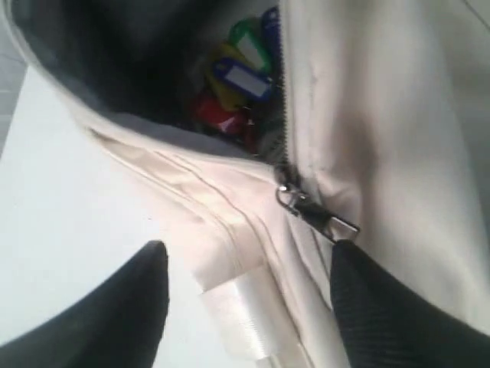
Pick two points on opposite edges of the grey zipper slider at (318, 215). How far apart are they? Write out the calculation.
Physical size ≈ 3.4 cm
Opposite edges: (279, 186), (350, 239)
Apparent size = √((350 - 279)² + (239 - 186)²) = 89 px
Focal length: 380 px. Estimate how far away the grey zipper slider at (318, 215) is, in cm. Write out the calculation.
Depth = focal length × physical size / apparent size = 380 × 3.4 / 89 = 14.5 cm
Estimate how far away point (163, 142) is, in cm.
17.1
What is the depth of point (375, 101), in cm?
16.2
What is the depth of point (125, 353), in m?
0.083
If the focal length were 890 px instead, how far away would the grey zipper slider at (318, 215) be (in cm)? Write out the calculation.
Depth = focal length × physical size / apparent size = 890 × 3.4 / 89 = 34.0 cm
